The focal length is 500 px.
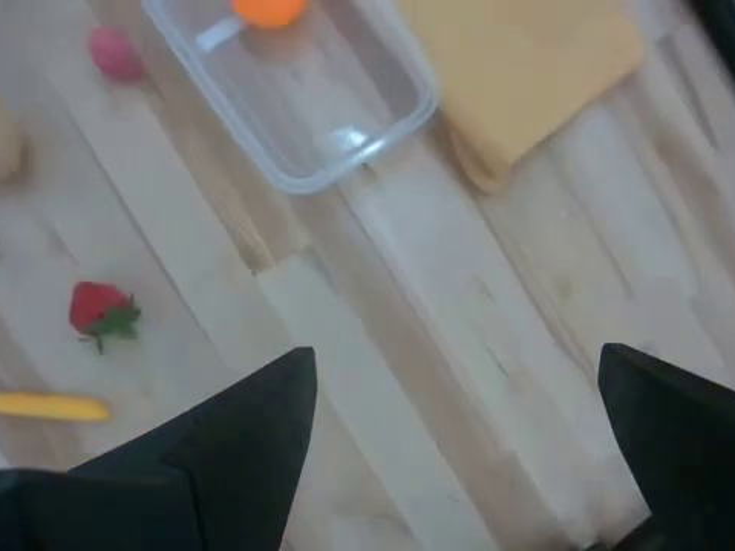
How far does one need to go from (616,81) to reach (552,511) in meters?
0.317

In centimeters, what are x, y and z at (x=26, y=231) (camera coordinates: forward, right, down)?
(32.5, -20.9, -2.7)

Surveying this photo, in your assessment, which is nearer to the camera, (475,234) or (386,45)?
(386,45)

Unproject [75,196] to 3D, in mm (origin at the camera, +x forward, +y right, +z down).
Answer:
(330, -183, -50)

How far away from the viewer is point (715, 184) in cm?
37.0

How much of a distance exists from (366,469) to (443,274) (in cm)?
14.0

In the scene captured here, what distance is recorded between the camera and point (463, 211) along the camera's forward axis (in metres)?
0.350

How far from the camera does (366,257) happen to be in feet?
1.121

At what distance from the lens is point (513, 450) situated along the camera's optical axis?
1.110 feet

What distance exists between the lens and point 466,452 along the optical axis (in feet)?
1.101

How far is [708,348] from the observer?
1.174 feet

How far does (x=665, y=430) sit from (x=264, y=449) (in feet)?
0.215

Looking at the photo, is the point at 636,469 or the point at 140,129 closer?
the point at 636,469

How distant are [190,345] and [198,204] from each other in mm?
91

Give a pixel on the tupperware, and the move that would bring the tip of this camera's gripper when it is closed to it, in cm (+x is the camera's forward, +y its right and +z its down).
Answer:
(305, 92), offset (23.9, -6.2, -14.5)

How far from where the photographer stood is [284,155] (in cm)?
34.2

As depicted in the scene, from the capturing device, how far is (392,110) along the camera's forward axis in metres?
0.347
